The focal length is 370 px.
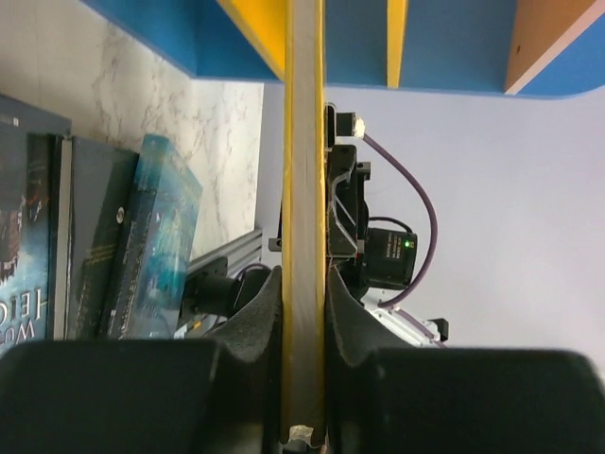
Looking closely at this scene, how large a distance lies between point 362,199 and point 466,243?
51.1 cm

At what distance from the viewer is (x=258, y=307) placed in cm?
10.2

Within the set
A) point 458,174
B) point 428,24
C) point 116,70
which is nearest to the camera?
point 116,70

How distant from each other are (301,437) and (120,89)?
1.297 ft

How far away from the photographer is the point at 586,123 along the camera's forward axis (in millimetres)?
680

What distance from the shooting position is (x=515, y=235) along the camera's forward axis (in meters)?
0.738

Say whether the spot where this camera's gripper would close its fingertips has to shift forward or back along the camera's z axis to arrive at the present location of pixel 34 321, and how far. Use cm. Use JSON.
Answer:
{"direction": "forward", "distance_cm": 12.6}

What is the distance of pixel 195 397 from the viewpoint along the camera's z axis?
0.035m

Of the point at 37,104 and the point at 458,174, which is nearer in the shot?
the point at 37,104

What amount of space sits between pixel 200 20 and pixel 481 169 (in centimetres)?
56.6

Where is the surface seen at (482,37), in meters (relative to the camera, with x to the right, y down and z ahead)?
(0.201, -0.220, 0.421)

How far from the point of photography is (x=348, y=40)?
1.433 ft

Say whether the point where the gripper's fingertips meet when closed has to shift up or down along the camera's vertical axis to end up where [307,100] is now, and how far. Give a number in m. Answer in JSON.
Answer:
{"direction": "up", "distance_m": 0.060}

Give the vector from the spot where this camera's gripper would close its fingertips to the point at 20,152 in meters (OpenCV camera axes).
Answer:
(-0.194, -0.070, 0.100)

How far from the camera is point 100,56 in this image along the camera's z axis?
0.346 m

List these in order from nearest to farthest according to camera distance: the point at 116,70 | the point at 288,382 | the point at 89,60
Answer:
the point at 288,382
the point at 89,60
the point at 116,70

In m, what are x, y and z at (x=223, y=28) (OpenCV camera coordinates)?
(-0.110, -0.259, 0.476)

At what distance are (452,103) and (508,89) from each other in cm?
32.5

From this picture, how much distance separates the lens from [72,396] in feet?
0.104

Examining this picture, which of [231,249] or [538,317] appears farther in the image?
[538,317]

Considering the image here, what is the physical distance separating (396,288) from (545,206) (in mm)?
507

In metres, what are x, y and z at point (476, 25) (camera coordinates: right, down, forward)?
(0.194, -0.234, 0.420)

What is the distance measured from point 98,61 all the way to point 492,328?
82.3 cm

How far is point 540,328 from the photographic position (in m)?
0.763

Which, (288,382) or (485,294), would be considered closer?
(288,382)

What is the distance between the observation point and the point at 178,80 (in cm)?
47.3

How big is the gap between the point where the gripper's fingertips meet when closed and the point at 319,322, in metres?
0.048
